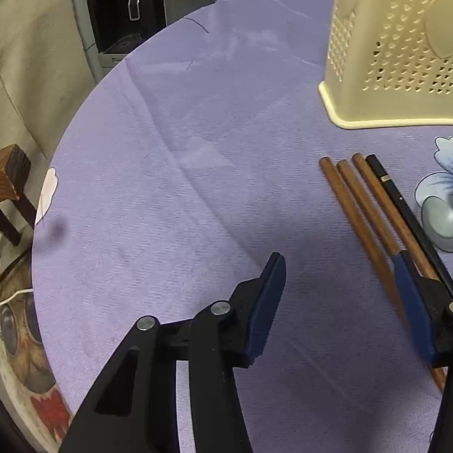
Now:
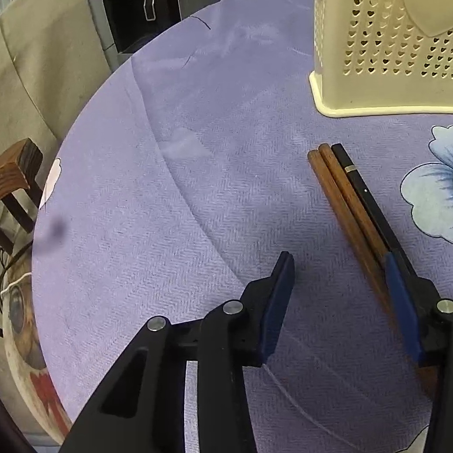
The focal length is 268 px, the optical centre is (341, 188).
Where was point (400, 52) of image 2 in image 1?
[414, 71]
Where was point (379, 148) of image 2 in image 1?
[393, 158]
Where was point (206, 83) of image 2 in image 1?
[214, 90]
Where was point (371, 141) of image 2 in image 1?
[384, 152]
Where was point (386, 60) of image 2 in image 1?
[400, 78]
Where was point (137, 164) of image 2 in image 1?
[150, 175]
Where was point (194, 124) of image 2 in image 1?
[209, 134]
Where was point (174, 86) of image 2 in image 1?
[179, 92]
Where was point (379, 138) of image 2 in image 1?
[391, 149]
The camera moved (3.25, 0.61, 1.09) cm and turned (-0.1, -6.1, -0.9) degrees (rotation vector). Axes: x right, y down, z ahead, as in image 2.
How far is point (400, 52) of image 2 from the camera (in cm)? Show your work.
Same point in image 1: (414, 71)
Lens distortion: too large to triangulate
Estimated depth: about 15.6 cm
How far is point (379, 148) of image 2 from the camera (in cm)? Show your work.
Same point in image 1: (393, 158)
Lens distortion: small
Without the rotation = (393, 158) rotated by (0.1, 6.1, 0.9) degrees = (424, 158)
Disparity in x = 424 - 379 = 45 px
Pixels from centre = 424 - 341 = 83 px
Depth = (focal length * move right - pixels from centre * move ahead) / disparity = (268 * 3.25 - 83 * 1.09) / 45 = (871 - 90.47) / 45 = 780.53 / 45 = 17.3 cm
